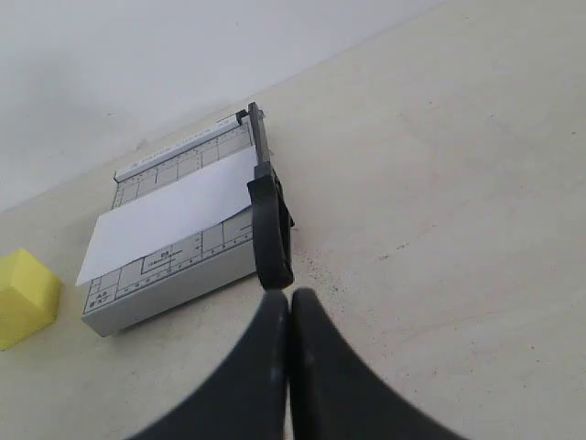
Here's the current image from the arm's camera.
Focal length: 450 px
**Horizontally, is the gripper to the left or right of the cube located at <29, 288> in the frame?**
Right

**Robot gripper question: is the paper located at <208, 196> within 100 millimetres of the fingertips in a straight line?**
No

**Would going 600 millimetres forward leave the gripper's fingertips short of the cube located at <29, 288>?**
No

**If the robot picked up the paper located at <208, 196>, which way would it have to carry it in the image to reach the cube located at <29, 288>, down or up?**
Down

